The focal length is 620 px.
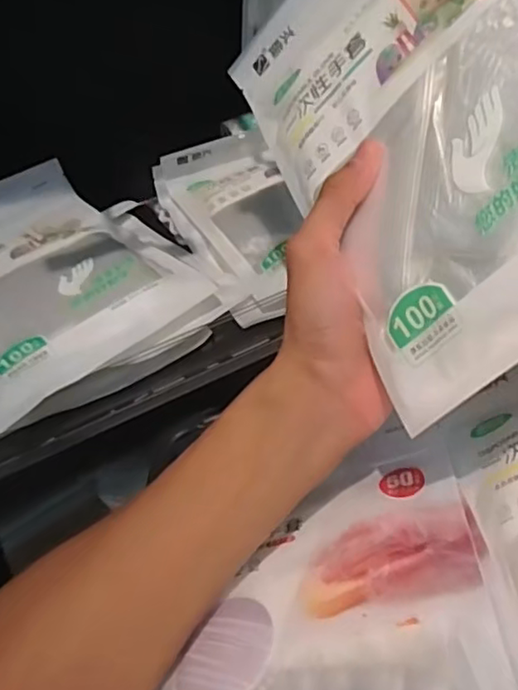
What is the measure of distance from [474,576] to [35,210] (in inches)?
18.40

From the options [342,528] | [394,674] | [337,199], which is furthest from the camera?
[342,528]

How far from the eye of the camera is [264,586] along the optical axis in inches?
12.81

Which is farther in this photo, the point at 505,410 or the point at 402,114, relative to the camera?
the point at 505,410

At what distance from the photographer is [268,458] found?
29.8 cm

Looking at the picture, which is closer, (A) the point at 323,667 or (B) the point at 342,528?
(A) the point at 323,667

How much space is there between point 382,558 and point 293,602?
0.155 feet

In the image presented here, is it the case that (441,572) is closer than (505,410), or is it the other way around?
(441,572)

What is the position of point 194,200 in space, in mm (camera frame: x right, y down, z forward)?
(-58, -138, 579)

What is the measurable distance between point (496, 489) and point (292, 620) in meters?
0.124

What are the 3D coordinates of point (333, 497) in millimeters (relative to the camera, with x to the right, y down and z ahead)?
(44, 85, 360)

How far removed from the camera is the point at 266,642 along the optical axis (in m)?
0.299

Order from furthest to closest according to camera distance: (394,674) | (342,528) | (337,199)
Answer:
(342,528) → (337,199) → (394,674)

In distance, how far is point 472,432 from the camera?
369 mm

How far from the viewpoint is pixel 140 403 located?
0.442 meters

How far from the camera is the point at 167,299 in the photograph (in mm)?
441

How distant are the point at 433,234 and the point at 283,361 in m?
0.092

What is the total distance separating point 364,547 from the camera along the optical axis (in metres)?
0.320

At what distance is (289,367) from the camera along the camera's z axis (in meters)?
0.297

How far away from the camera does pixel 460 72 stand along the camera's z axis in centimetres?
26.3

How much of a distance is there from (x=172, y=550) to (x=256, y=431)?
0.207 feet

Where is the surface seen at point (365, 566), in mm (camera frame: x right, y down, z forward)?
(54, 107, 311)

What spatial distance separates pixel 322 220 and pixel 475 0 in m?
0.122
